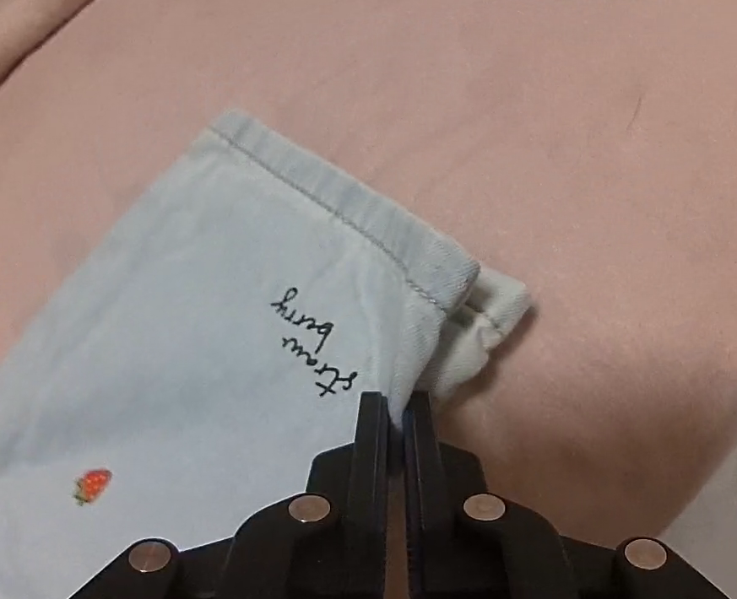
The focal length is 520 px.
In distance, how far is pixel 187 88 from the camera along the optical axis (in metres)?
0.274

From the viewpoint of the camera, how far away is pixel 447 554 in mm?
75

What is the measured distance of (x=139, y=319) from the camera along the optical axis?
184mm

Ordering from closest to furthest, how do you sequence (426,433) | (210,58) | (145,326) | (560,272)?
(426,433)
(560,272)
(145,326)
(210,58)

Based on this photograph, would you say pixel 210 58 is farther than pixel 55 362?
Yes

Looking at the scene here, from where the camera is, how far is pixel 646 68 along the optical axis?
163mm

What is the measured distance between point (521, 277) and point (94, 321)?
16.4cm

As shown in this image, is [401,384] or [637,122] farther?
[637,122]

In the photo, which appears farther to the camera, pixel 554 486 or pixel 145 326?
pixel 145 326

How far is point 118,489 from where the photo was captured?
0.155 m

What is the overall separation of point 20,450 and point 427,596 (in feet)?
0.637

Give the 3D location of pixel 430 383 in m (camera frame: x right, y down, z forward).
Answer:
(0.016, 0.022, 0.135)

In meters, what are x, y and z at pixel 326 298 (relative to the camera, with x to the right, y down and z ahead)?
(-0.013, 0.000, 0.157)

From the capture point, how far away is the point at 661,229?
134mm

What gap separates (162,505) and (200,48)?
27.6 cm

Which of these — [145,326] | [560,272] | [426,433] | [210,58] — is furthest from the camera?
[210,58]

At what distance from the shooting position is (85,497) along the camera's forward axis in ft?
0.518

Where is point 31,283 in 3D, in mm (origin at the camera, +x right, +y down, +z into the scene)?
(-184, -6, 241)

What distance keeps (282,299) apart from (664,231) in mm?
119

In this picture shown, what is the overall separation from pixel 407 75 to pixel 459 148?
5.5 cm

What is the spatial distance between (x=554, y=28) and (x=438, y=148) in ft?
0.273

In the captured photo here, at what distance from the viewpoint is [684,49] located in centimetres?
16.1

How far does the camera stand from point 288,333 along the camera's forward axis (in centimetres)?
15.7
